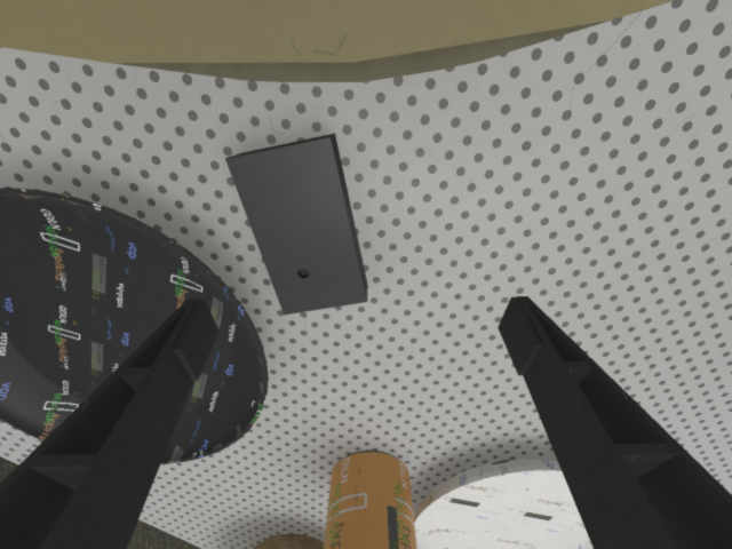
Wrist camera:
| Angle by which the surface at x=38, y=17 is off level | 0° |
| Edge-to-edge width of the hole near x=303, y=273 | 7 millimeters |
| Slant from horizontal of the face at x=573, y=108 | 0° |
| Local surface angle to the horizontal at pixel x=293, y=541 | 43° |
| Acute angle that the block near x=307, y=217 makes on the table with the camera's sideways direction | 79° |
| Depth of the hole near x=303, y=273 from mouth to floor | 4 millimeters |
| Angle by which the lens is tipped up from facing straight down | 28° |
